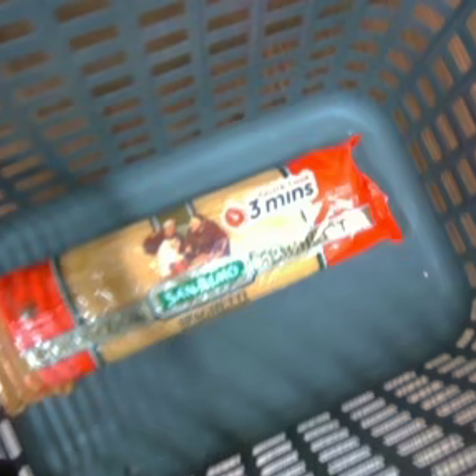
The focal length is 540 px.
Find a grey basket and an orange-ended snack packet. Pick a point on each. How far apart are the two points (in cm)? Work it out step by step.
Grey basket: at (357, 428), depth ≈ 34.9 cm
Orange-ended snack packet: at (73, 312), depth ≈ 38.1 cm
Offset across the image ≈ 21.0 cm
Depth offset = 38.1 − 34.9 = 3.2 cm
Total distance = √(offset across the image² + depth offset²) = √(21.0² + 3.2²) = 21.2 cm
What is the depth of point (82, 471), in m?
0.40
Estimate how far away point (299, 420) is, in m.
0.41
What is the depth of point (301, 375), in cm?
41.7
